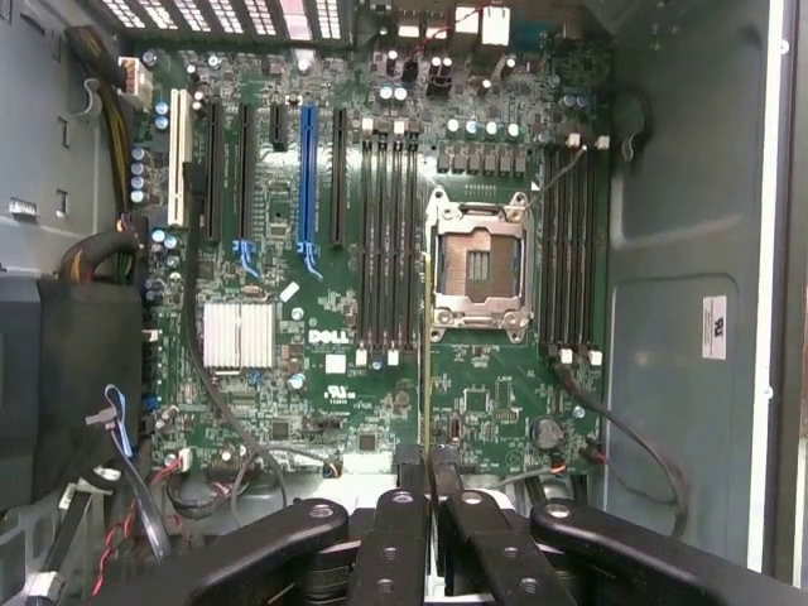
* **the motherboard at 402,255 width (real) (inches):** 12
